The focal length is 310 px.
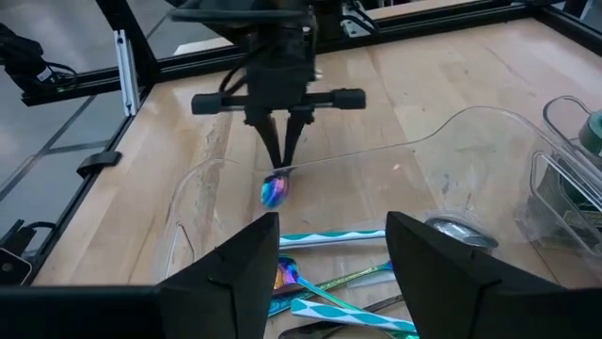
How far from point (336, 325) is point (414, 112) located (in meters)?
0.29

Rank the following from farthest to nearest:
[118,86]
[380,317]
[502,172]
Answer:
[118,86] > [502,172] > [380,317]

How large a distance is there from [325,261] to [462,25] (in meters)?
0.52

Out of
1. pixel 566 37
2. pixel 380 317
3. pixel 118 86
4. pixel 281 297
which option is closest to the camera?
pixel 380 317

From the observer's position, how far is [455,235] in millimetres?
251

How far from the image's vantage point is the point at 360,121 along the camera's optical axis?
0.41m

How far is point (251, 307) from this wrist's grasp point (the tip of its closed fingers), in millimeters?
46

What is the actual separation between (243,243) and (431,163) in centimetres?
30.6

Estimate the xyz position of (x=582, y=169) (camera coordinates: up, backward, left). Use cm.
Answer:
(0.1, -17.7, -16.4)

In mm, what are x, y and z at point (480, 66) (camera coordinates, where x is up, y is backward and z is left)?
(159, -461, -271)

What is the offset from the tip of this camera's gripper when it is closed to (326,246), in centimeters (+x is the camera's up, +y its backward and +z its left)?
(-5.2, -17.7, -1.2)

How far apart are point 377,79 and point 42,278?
19.52 inches

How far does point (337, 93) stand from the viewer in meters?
0.33

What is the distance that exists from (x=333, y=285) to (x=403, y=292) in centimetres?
17.7

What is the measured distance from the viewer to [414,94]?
1.431ft

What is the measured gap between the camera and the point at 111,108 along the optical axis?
0.58m

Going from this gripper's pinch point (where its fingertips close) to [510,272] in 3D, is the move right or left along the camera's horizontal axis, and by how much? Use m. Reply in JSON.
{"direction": "right", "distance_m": 0.033}

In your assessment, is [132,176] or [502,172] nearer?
[502,172]

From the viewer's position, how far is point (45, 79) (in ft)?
2.00

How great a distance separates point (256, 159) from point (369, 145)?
14.4 centimetres

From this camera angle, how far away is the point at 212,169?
39.2 cm

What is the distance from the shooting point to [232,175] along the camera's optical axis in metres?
0.38

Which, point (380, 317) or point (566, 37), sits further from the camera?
point (566, 37)

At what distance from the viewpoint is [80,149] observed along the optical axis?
202.4 centimetres

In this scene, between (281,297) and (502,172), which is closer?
(281,297)

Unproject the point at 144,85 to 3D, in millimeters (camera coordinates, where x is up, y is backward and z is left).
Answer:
(167, -588, 308)

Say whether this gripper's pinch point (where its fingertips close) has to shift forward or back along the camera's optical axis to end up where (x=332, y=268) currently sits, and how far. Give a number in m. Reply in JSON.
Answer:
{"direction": "forward", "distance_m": 0.161}
